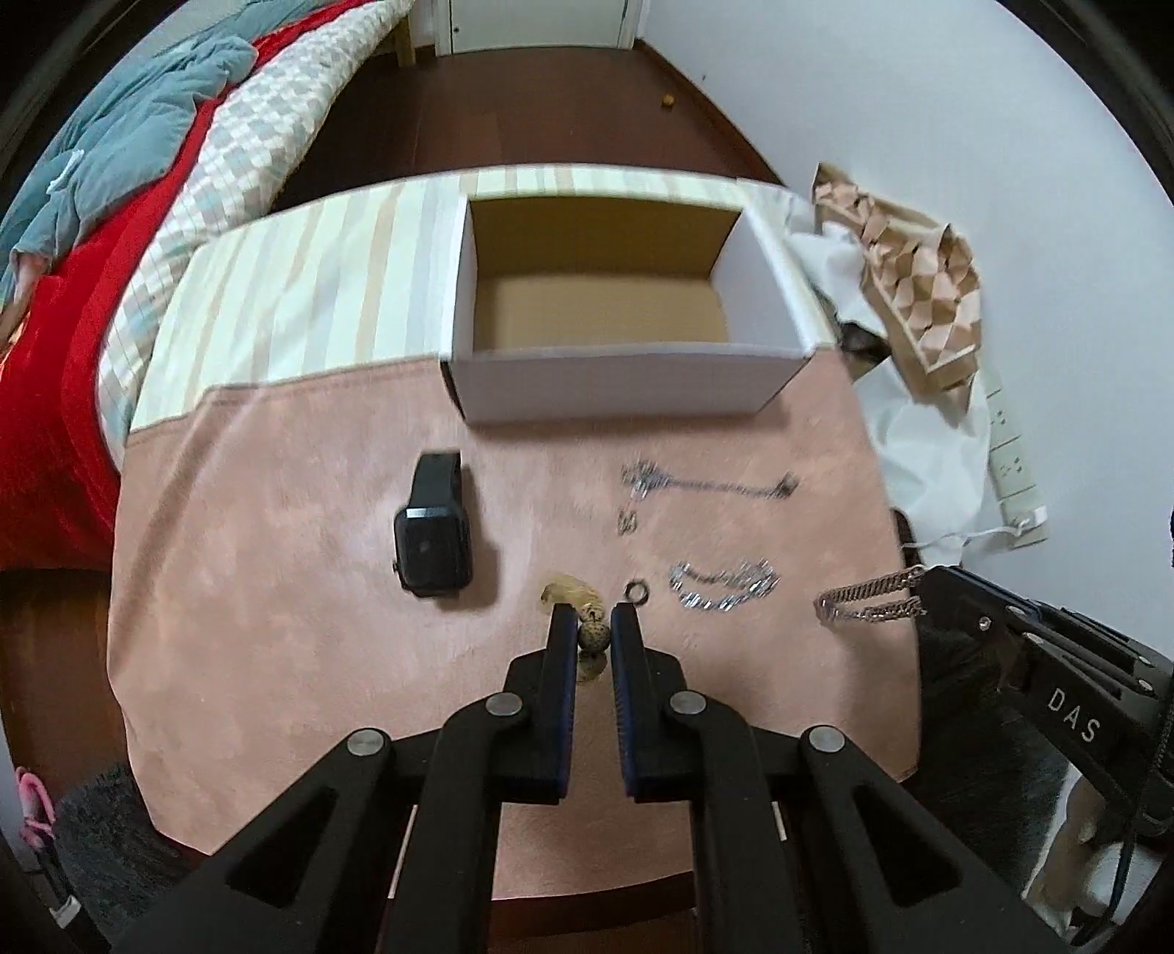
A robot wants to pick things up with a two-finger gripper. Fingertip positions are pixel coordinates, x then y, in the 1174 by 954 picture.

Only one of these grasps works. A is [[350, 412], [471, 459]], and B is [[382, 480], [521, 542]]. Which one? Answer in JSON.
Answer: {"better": "B", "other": "slips"}

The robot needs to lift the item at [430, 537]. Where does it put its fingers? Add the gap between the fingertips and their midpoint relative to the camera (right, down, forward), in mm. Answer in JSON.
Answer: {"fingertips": [[390, 525], [496, 521]], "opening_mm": 54, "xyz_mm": [-73, 12, 211]}

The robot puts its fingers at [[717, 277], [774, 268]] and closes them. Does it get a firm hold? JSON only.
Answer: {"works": true}

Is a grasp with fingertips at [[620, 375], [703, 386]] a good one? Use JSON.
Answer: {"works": false, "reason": "too_narrow"}

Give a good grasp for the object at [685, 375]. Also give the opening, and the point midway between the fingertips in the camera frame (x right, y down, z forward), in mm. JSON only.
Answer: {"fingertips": [[683, 338], [742, 425]], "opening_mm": 58, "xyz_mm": [64, -62, 225]}

